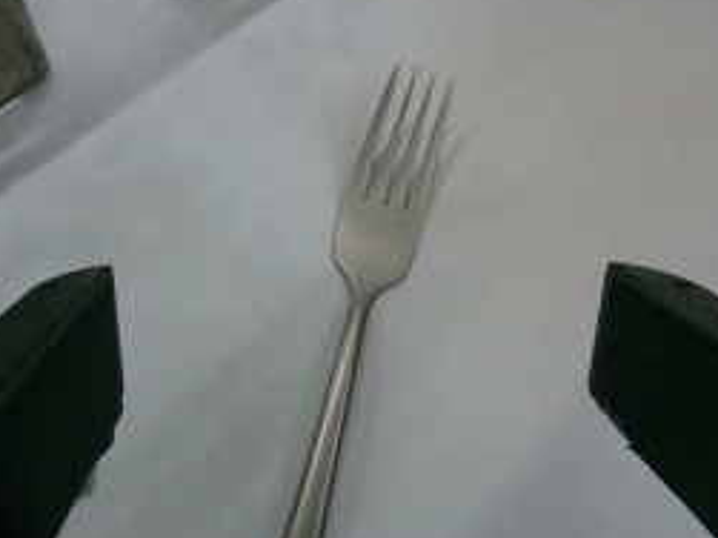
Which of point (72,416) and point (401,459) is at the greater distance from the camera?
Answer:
point (401,459)
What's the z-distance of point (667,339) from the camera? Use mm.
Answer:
87
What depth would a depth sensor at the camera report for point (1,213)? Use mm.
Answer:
166
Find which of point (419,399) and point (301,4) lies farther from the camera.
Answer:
point (301,4)
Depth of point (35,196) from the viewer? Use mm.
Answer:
170
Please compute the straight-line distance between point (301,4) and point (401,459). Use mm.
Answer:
152
